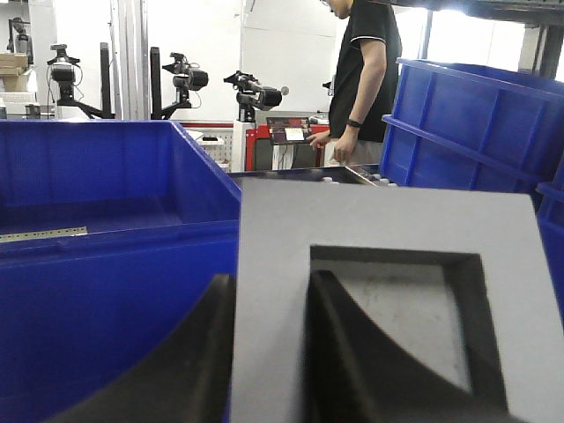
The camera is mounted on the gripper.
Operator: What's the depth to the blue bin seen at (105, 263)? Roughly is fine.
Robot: About 17 inches from the camera.
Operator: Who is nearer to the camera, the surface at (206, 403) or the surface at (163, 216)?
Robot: It looks like the surface at (206, 403) is nearer.
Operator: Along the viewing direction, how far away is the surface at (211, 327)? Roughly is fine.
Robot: It's roughly 3 inches from the lens.
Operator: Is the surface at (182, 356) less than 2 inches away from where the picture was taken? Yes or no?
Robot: No.
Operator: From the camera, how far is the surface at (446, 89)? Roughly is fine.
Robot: Roughly 42 inches from the viewpoint.
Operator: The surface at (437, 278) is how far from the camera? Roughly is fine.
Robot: The surface at (437, 278) sits about 5 inches away.
